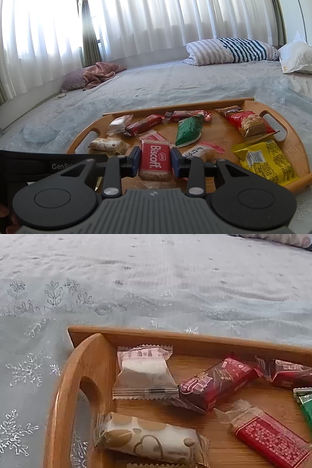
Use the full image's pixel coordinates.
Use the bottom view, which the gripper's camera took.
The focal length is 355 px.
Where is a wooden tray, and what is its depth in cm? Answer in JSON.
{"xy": [52, 436], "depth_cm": 16.9}
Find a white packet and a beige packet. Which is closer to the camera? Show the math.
White packet: pixel (142, 374), depth ≈ 25.1 cm
Beige packet: pixel (151, 438), depth ≈ 20.1 cm
Comparison: 20.1 < 25.1
Closer to the camera: beige packet
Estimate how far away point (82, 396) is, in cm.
23.2
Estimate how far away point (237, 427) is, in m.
0.234
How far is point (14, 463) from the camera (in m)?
0.195
